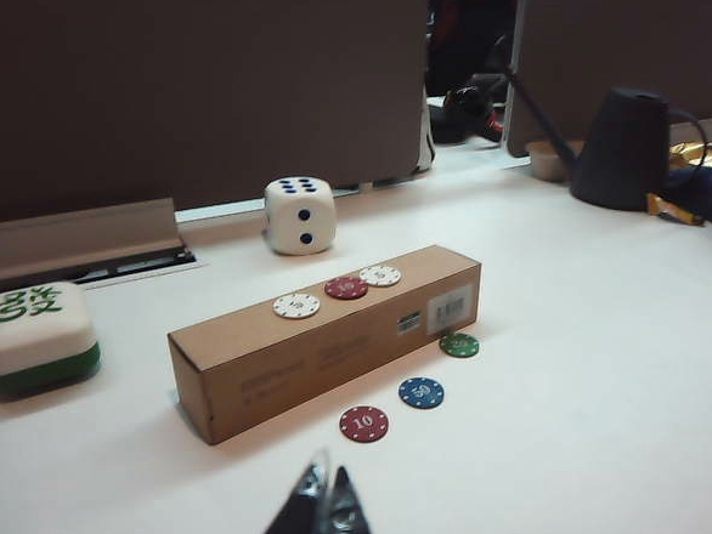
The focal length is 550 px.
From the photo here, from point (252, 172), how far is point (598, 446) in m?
0.584

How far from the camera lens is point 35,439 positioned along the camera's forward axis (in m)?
0.418

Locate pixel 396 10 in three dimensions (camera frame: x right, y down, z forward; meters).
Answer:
(0.059, -0.373, 0.803)

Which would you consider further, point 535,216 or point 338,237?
point 535,216

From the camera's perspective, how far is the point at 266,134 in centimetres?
79.0

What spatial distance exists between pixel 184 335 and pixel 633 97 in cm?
72.7

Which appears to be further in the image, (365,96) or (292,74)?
(365,96)

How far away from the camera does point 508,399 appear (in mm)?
454

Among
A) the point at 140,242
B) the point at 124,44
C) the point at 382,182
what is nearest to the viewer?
the point at 124,44

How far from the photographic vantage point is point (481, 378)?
48.0cm

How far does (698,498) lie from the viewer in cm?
36.4

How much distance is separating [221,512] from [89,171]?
504mm

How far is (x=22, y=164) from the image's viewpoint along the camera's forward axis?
2.179ft

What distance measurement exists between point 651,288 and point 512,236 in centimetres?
19.4

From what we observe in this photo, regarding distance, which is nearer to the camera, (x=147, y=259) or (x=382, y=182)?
(x=147, y=259)

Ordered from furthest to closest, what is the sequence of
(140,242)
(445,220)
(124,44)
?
(445,220) → (140,242) → (124,44)

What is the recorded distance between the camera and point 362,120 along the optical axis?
854 mm

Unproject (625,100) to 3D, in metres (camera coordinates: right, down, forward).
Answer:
(0.402, -0.249, 0.812)

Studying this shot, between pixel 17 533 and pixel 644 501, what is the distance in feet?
1.315

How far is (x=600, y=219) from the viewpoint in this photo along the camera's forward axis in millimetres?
818

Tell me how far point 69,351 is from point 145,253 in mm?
264

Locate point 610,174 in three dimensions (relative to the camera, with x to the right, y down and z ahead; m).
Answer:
(0.396, -0.145, 0.847)

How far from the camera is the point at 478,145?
1.208 m
